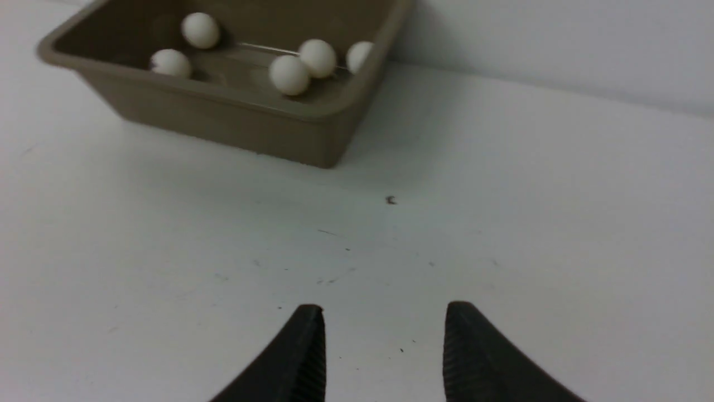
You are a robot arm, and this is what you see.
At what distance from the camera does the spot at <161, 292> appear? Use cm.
approx. 38.6 centimeters

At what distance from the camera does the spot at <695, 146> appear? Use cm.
approx. 47.7 centimeters

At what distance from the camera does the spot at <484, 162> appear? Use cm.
approx. 47.1 centimeters

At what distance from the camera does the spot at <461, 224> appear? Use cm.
approx. 42.3 centimeters

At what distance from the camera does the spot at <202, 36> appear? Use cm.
approx. 58.1 centimeters

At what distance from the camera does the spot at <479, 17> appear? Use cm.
approx. 51.7 centimeters

